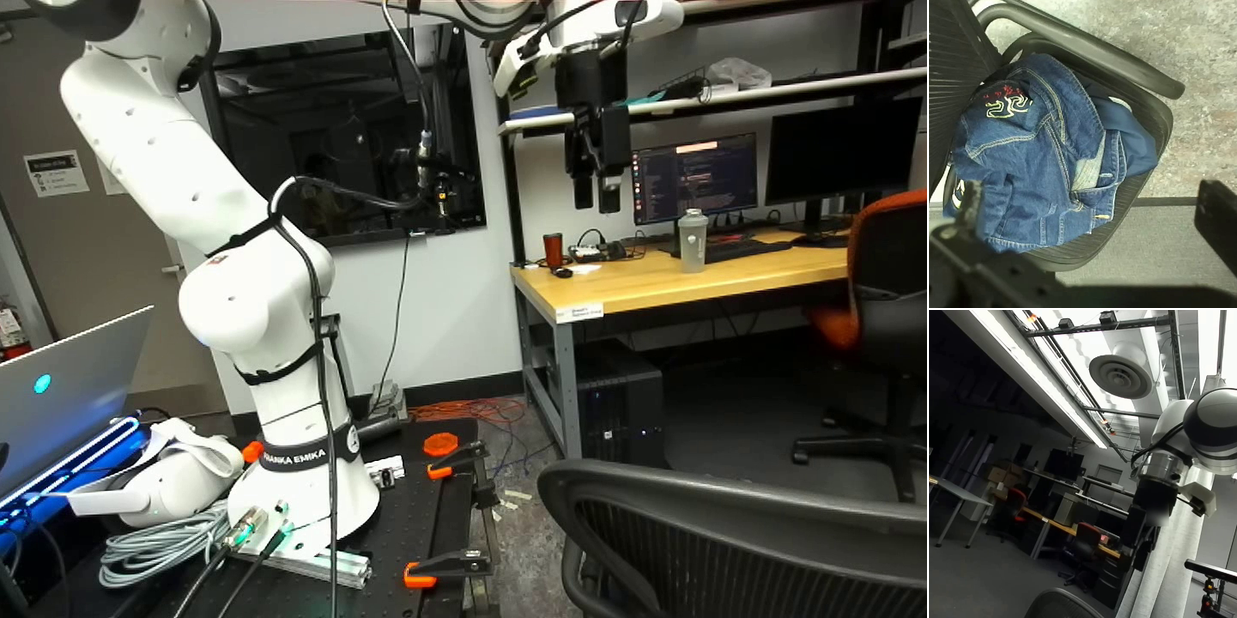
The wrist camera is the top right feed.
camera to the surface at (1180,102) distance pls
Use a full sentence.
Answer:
Relative to the camera, the surface at (1180,102) sits at a depth of 134.3cm.
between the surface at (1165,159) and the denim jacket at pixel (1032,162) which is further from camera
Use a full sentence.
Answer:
Between the surface at (1165,159) and the denim jacket at pixel (1032,162), the greater distance from the camera belongs to the surface at (1165,159).
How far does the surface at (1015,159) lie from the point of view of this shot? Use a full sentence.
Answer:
From where the picture was taken, the surface at (1015,159) is about 71.8cm away.
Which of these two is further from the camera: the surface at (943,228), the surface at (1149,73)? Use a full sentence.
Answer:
Looking at the surface at (943,228) and the surface at (1149,73), the one further back is the surface at (1149,73).
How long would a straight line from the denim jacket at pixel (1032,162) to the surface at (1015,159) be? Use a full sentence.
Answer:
The straight-line distance between the denim jacket at pixel (1032,162) and the surface at (1015,159) is 3.5cm.
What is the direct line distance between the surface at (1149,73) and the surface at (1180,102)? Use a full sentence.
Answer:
A straight line from the surface at (1149,73) to the surface at (1180,102) would be 72.2cm long.
